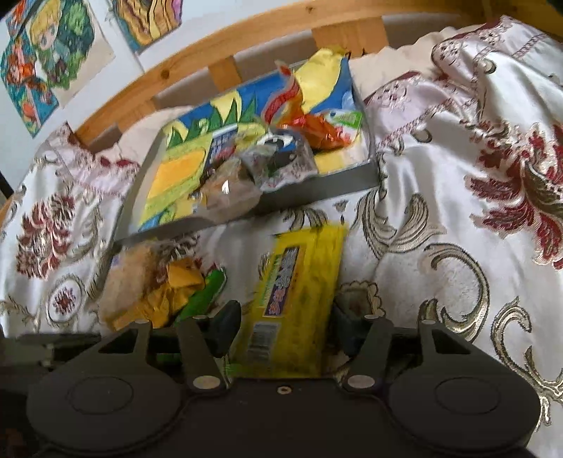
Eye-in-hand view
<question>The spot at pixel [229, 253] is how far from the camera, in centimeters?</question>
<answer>roughly 24.7 centimeters</answer>
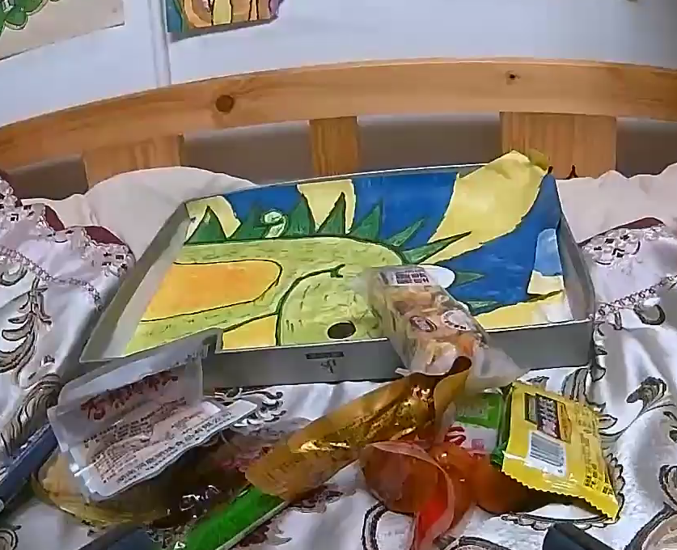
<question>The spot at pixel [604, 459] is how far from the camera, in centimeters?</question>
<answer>roughly 24.5 centimeters</answer>
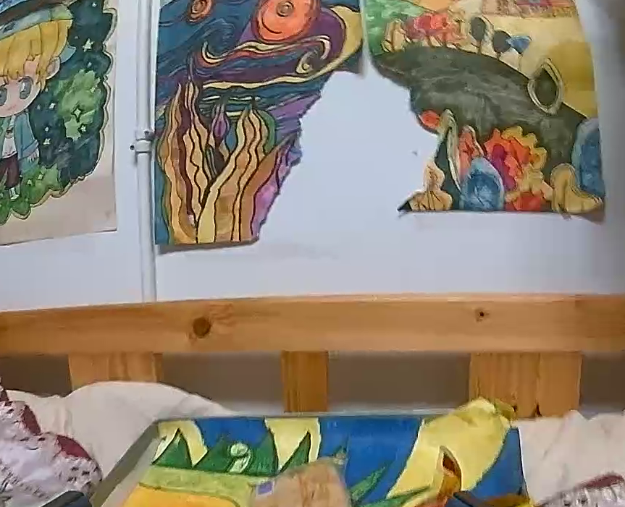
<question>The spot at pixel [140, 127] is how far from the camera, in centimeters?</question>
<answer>roughly 64.7 centimeters</answer>
